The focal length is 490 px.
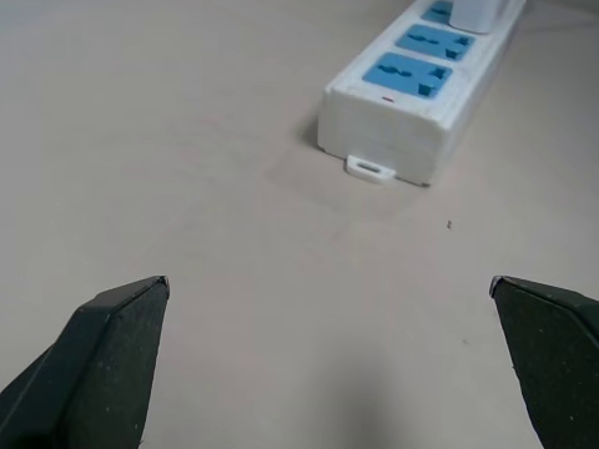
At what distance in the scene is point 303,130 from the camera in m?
0.244

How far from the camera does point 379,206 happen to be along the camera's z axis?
21.3 centimetres

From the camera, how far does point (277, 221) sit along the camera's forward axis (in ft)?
0.651

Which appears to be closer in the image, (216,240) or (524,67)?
(216,240)

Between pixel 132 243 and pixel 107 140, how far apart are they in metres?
0.067

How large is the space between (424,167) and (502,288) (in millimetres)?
112

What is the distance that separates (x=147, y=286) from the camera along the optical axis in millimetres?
91

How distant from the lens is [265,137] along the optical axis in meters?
0.237

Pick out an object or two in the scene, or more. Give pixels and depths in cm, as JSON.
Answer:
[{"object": "strip", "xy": [422, 79], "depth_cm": 22.0}]

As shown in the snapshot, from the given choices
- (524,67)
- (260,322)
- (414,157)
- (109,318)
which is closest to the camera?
(109,318)

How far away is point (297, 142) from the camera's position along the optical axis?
23.7 centimetres

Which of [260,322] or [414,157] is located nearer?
[260,322]

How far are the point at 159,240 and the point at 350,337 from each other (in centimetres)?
8.0

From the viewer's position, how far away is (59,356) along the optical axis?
65mm

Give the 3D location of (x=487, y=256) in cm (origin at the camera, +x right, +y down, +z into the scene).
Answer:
(7.5, 1.3, 19.8)

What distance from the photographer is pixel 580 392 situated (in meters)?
0.073

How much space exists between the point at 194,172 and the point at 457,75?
0.125 meters

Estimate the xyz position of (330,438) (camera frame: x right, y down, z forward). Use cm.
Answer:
(0.8, 5.9, 13.3)
